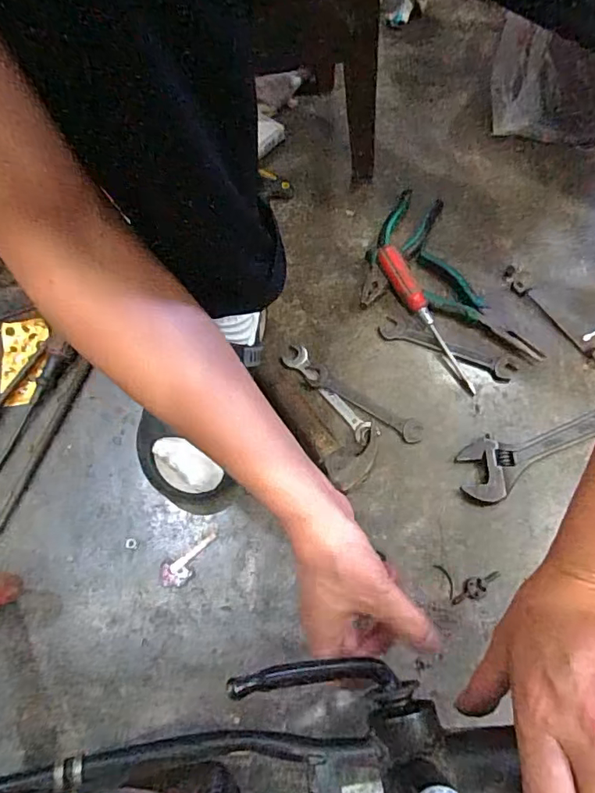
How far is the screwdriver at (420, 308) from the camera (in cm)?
59.9
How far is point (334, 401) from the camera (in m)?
0.58
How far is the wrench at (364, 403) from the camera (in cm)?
57.2
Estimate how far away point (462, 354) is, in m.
0.59
